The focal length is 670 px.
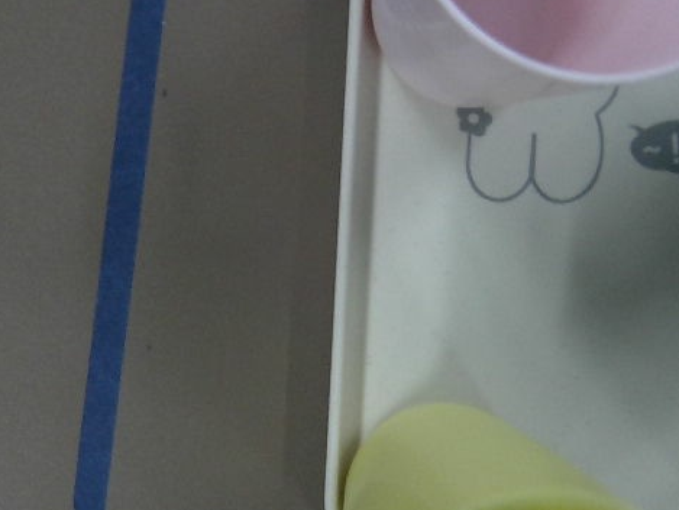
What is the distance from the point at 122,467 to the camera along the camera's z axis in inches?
7.80

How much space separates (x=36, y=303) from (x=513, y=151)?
0.15 meters

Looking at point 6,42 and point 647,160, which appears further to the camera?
point 647,160

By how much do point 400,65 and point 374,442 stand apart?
0.354ft

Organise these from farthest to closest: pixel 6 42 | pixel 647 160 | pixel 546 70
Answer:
pixel 647 160 → pixel 6 42 → pixel 546 70

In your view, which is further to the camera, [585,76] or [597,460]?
[597,460]

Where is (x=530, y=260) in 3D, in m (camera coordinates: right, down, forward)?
(0.058, 0.002, 0.208)

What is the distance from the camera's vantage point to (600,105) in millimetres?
209

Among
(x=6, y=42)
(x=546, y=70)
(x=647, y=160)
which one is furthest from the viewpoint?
(x=647, y=160)

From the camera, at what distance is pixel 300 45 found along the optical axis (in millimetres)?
200

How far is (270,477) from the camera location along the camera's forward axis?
0.20m

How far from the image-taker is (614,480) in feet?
0.70

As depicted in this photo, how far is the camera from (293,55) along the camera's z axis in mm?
200

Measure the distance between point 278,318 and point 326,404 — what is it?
30mm

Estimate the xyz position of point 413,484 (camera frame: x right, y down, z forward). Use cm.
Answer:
(1.9, 5.8, 17.0)

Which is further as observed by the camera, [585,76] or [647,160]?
[647,160]

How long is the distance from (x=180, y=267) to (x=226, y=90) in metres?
0.05

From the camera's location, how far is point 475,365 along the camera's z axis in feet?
0.68

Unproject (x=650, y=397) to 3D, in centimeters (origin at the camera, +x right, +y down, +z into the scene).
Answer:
(9.6, 4.4, 21.4)

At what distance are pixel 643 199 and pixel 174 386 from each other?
15.3 centimetres

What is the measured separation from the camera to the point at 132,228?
19.6 cm

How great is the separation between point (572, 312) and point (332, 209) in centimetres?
8.0

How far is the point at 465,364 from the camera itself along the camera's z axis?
0.21m
